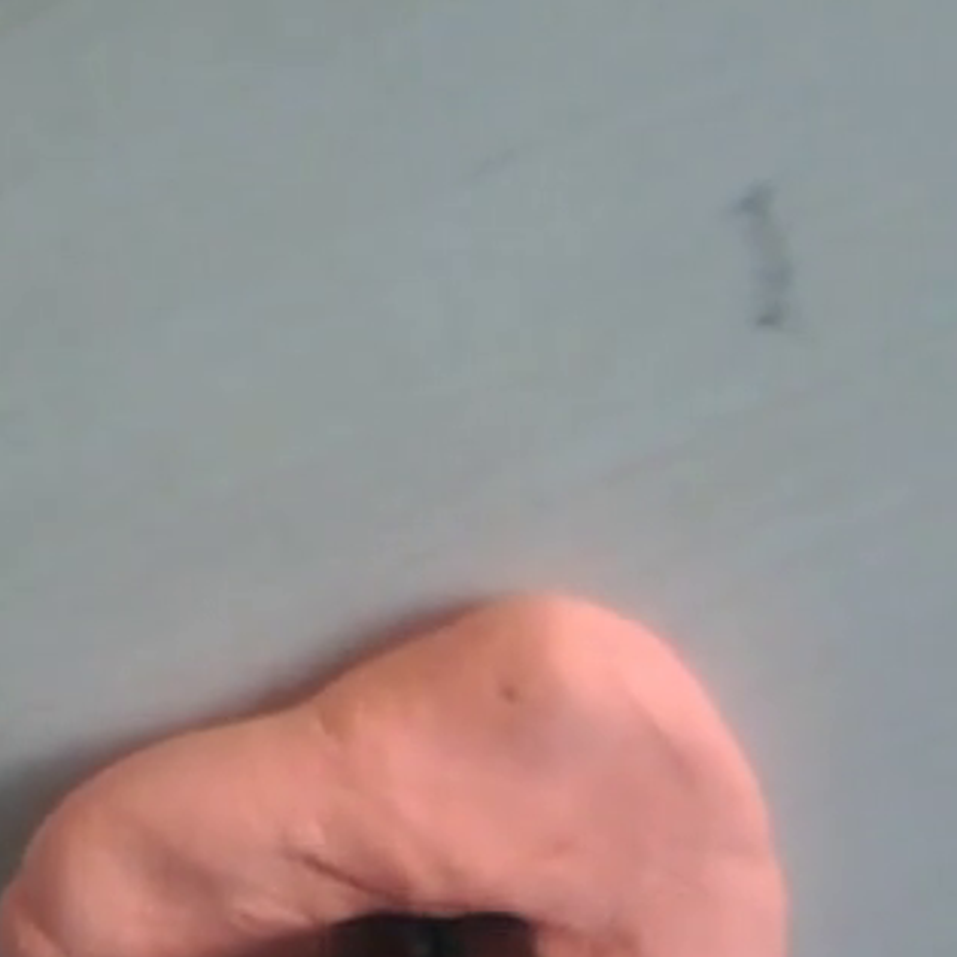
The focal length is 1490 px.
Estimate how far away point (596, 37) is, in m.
0.10
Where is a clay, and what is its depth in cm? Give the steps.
Pixel: (527, 761)
Endpoints: (21, 867), (772, 857)
Apparent size = √((772 − 21)² + (867 − 857)²) = 751 px
True size ≈ 5.9 cm
Depth = focal length × true size / apparent size = 1490 × 5.9 / 751 = 11.7 cm
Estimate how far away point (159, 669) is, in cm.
11.9
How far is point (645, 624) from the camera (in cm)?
11.9
